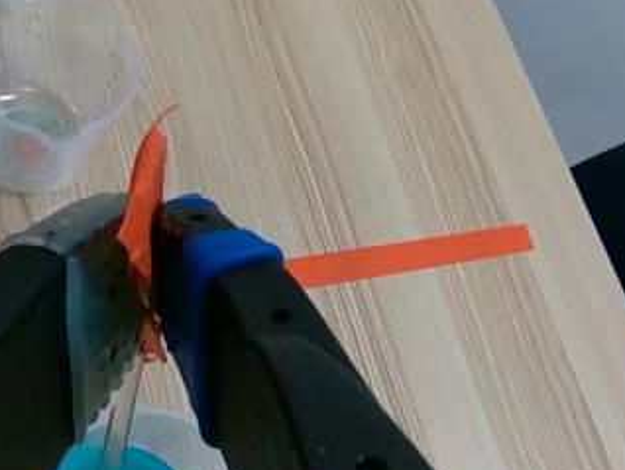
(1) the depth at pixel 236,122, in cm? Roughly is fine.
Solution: Close to 49cm.
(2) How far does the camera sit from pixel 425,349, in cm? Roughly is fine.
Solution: It's about 49cm away.
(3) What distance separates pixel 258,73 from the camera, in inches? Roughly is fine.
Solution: I'd estimate 20in.
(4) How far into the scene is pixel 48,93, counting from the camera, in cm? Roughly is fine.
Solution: Around 44cm.
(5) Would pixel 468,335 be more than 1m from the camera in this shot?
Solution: no
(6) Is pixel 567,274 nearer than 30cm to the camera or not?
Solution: no
